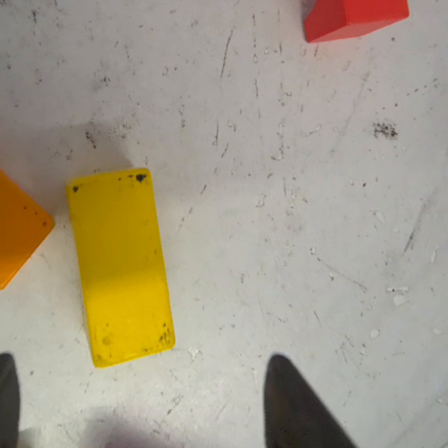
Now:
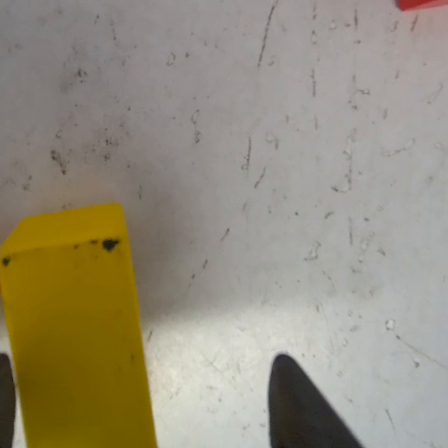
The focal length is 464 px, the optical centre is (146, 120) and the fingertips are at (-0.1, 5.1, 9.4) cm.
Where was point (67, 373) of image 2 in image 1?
[114, 263]
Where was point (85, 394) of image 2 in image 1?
[125, 278]
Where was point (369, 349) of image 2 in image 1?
[301, 268]
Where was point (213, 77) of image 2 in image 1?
[192, 83]
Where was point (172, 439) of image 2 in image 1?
[177, 325]
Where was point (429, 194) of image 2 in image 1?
[332, 161]
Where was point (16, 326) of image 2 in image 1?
[80, 233]
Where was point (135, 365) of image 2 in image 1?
[157, 258]
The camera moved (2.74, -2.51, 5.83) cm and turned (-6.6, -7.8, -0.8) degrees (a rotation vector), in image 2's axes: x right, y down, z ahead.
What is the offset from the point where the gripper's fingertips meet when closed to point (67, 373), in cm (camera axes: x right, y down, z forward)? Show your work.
Same point in image 1: (114, 263)
Lens distortion: small
Corrected for the turn = (114, 263) rotated by (6.6, 7.8, 0.8) degrees = (176, 206)
Disparity in y = 206 − 373 = -167 px
Pixels from centre = 206 − 120 = 86 px
Depth = (focal length × move down − pixels from centre × move ahead) ÷ disparity = (464 × (-2.51) − 86 × 5.83) ÷ (-167) = (-1164.64 − 501.38) ÷ (-167) = -1666.02 ÷ (-167) = 10.0 cm
Right of the camera ≈ -1.7 cm
Down from the camera ≈ 5.1 cm
From the fingertips = (right, down, depth) − fingertips = (-1.7, 5.1, 10.0) − (-0.1, 5.1, 9.4) = (-1.6, 0.0, 0.6) cm
Is that point where the fingertips would close? maybe
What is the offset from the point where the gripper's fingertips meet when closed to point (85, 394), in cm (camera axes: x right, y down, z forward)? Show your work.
Same point in image 1: (125, 278)
Lens distortion: small
Corrected for the turn = (125, 278) rotated by (6.6, 7.8, 0.8) degrees = (186, 221)
Disparity in y = 221 − 394 = -173 px
Pixels from centre = 221 − 120 = 101 px
Depth = (focal length × move down − pixels from centre × move ahead) ÷ disparity = (464 × (-2.51) − 101 × 5.83) ÷ (-173) = (-1164.64 − 588.83) ÷ (-173) = -1753.47 ÷ (-173) = 10.1 cm
Right of the camera ≈ -1.3 cm
Down from the camera ≈ 5.6 cm
From the fingertips = (right, down, depth) − fingertips = (-1.3, 5.6, 10.1) − (-0.1, 5.1, 9.4) = (-1.2, 0.5, 0.7) cm
Is that point where the fingertips would close? yes
